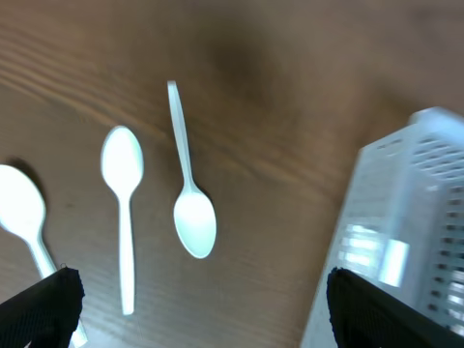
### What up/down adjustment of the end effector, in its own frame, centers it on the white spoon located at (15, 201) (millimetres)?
68 millimetres down

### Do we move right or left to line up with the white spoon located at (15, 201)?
Left

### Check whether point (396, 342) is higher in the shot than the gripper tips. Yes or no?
No

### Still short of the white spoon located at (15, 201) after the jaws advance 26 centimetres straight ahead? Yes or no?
No

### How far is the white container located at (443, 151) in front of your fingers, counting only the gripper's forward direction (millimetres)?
About 195 millimetres

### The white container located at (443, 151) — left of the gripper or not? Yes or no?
No

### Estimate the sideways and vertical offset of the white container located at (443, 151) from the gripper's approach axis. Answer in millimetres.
222 millimetres right, then 34 millimetres down

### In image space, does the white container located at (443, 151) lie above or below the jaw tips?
Above

